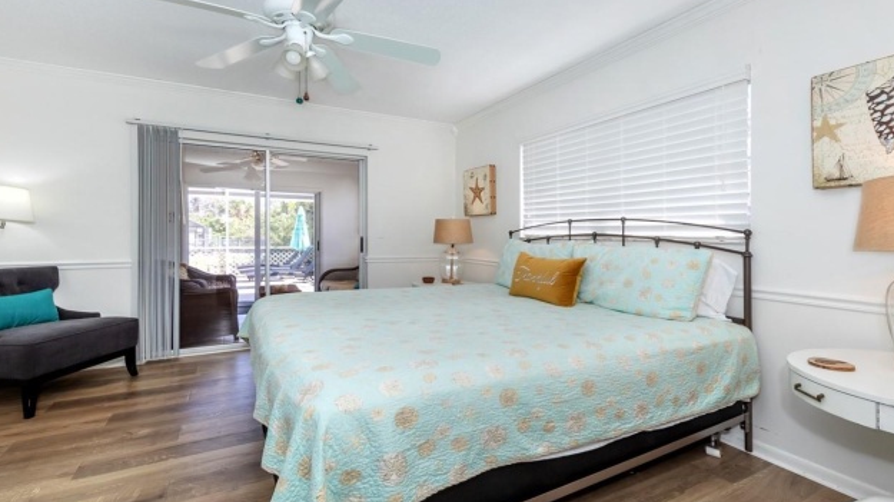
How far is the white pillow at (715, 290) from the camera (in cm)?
245.9
